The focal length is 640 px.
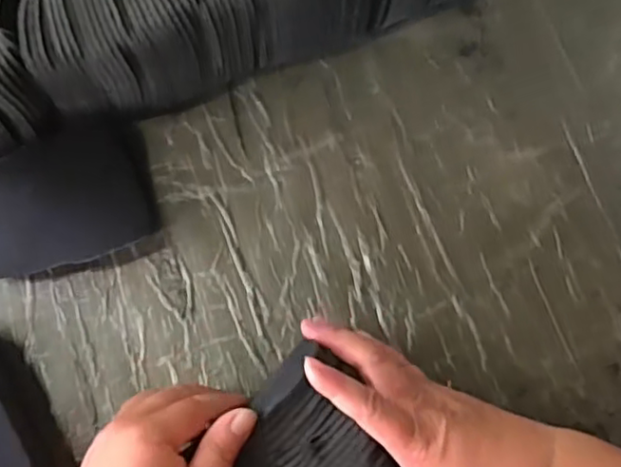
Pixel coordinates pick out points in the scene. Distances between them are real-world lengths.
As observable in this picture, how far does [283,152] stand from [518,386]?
0.25 m

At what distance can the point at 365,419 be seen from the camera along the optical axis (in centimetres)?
35.5

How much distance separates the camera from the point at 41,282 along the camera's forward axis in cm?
47.1

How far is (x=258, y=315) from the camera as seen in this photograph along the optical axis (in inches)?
18.72

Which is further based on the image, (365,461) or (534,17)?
(534,17)

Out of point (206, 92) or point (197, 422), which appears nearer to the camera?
point (197, 422)

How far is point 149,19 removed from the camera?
413 millimetres

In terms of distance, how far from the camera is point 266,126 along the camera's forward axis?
0.50 m

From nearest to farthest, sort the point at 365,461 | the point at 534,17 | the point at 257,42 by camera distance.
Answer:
the point at 365,461 → the point at 257,42 → the point at 534,17

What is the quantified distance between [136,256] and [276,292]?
0.11 metres

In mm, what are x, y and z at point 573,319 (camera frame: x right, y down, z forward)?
(194, 63, 485)

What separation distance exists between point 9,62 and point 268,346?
0.26 m

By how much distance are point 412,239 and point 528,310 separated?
0.326 feet

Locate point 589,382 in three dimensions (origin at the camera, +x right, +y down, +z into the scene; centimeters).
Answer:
(19.8, 10.7, 47.0)

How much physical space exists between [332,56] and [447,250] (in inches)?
7.01

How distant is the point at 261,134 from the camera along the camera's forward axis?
19.78 inches

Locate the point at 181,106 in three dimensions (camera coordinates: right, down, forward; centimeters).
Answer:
(-10.2, -10.0, 50.1)

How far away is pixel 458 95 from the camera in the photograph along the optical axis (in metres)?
0.52

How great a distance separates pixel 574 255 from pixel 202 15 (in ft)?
1.05

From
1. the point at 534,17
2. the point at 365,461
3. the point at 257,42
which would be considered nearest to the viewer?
the point at 365,461

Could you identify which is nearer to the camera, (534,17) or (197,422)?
(197,422)

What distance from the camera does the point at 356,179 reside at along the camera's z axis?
19.69 inches

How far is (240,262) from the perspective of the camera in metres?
0.48
